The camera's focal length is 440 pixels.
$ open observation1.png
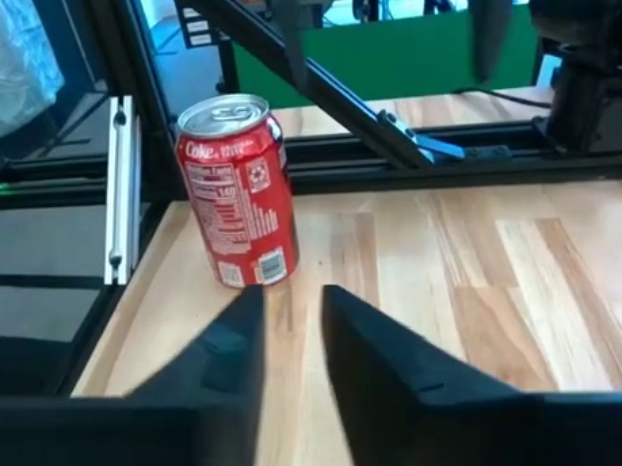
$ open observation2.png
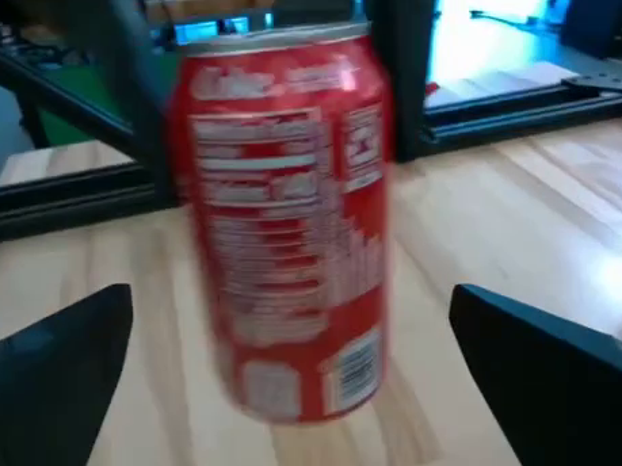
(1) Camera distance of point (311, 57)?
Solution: 9.7 cm
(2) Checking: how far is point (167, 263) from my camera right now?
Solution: 35.6 cm
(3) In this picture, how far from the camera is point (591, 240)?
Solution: 37.3 cm
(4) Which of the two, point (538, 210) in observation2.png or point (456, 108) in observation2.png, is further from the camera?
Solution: Point (456, 108) in observation2.png
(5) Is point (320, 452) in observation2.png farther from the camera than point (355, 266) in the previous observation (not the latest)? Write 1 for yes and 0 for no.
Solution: 0
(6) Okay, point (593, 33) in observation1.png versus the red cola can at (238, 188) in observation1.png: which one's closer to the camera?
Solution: The red cola can at (238, 188) in observation1.png
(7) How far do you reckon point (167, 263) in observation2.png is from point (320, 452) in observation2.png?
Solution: 19.5 cm
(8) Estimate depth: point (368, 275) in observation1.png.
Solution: 31.2 cm
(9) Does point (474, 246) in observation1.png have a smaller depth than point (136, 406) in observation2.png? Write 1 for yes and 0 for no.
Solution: 0
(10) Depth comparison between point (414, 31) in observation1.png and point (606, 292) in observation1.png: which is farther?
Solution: Point (414, 31) in observation1.png
